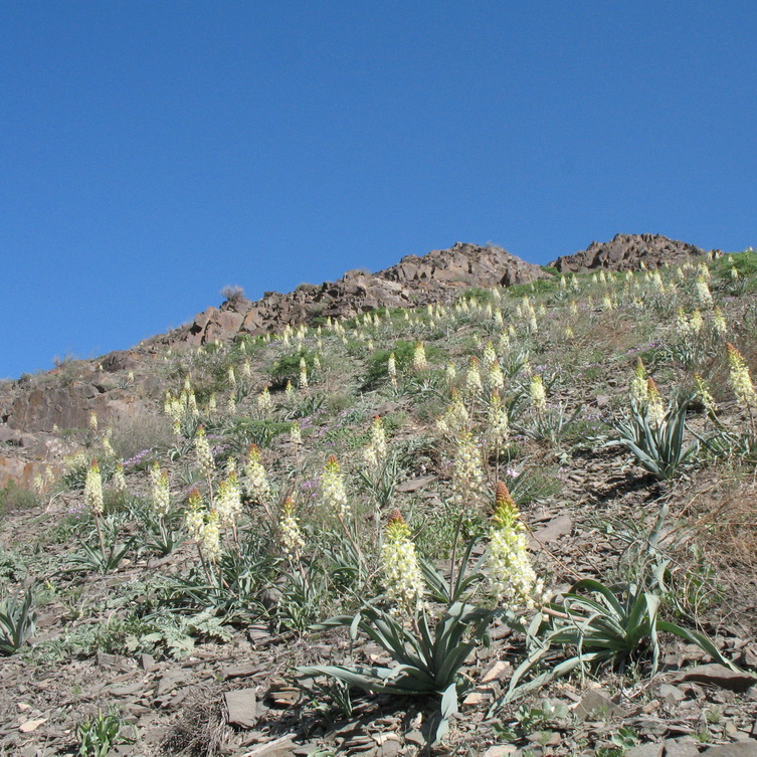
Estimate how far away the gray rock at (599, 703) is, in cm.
283.4
